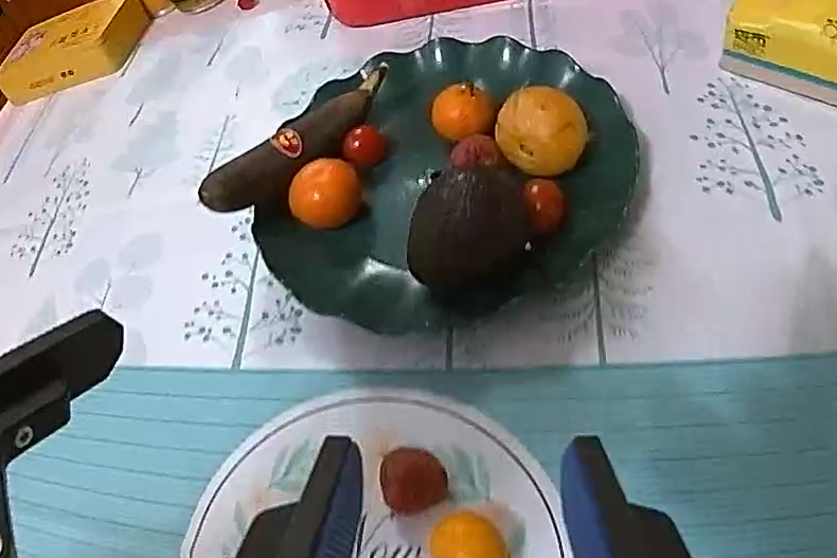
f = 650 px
(1) Consider two statements: the yellow tissue pack is to the right of the lychee, and the yellow tissue pack is to the left of the lychee. Which statement fails, the first claim or the second claim?
(A) the first claim (B) the second claim
Solution: (B)
(2) If this photo were flipped horizontally, which side would the yellow tissue pack be on, right or left?
(A) right (B) left
Solution: (B)
(3) If I drag the small orange fruit at 468,547 straight away from the dark long fruit at 287,156, which way does it move in the image, right or left?
(A) left (B) right
Solution: (B)
(4) Sweeping a vertical line from the image's left edge toward its right, would it reach the lychee before the large yellow-orange fruit at 539,129?
(A) no (B) yes
Solution: (B)
(5) Measuring distance in pixels from the image's bottom edge, which of the large yellow-orange fruit at 539,129 or the lychee is farther?
(A) the lychee (B) the large yellow-orange fruit
Solution: (B)
